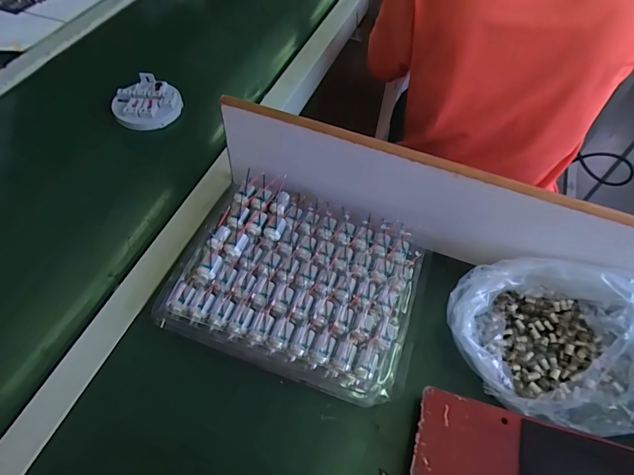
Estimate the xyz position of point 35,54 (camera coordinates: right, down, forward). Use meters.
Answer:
(-0.503, -0.328, 0.717)

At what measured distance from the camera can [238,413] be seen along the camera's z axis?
0.48 meters

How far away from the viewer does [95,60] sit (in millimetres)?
832

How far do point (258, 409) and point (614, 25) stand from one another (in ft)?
2.10

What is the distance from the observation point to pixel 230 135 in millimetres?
489

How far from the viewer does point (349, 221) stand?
48.2cm

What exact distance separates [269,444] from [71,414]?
0.744ft

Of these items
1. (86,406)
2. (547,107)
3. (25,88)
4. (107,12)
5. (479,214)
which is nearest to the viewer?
(86,406)

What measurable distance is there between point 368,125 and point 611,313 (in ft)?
3.92

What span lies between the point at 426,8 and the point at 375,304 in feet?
1.39

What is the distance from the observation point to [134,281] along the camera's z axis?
1.512ft

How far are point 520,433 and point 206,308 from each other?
12.77 inches

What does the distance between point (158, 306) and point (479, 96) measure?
538 mm

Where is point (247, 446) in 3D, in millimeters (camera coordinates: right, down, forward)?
(-84, 253, 485)

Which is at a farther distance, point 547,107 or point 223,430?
point 547,107

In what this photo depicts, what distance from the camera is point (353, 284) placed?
17.13 inches

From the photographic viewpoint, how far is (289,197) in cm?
47.8

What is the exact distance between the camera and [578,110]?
563 mm

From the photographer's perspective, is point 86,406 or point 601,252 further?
point 601,252

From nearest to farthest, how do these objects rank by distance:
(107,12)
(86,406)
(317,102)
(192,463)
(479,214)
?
(86,406) < (192,463) < (479,214) < (107,12) < (317,102)

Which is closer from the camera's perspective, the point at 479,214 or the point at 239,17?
the point at 479,214

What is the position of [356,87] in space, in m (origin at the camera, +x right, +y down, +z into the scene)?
(0.139, -0.527, 1.404)

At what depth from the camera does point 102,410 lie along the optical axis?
0.40 metres
